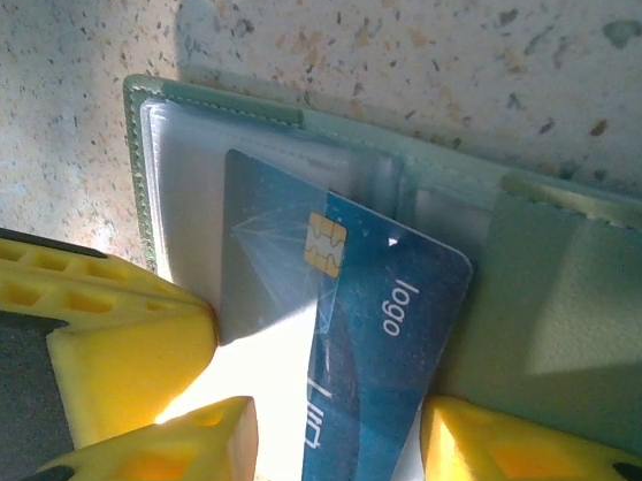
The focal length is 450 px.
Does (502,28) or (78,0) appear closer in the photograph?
(502,28)

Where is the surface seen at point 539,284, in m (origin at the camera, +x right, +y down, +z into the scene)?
(0.032, 0.007, 0.066)

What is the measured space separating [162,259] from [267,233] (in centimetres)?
5.4

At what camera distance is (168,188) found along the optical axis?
11.8 cm

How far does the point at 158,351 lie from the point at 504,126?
0.272ft

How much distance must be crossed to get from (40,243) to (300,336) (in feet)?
0.242

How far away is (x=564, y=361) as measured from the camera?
6.7 cm

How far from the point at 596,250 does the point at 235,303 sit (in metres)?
0.078

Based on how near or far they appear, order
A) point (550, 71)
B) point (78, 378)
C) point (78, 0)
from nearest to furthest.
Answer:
point (550, 71) → point (78, 378) → point (78, 0)

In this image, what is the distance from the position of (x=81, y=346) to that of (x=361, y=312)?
0.052 metres

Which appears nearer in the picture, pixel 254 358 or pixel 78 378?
pixel 78 378

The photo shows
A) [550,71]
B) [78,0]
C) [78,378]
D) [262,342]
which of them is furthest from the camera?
[78,0]

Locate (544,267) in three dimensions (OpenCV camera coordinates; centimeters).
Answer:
(3.3, 0.4, 6.5)

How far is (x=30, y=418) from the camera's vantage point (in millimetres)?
84

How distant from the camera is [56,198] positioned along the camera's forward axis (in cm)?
20.1

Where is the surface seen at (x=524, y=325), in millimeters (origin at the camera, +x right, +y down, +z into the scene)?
(32, 13, 69)

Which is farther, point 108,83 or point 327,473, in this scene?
point 108,83

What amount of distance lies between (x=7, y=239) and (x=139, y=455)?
74 mm

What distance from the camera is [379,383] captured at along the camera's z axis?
85 millimetres

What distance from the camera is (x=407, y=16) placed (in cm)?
7.3

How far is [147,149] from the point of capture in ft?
0.396

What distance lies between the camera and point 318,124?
3.50 inches

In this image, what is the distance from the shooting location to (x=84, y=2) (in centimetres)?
13.6
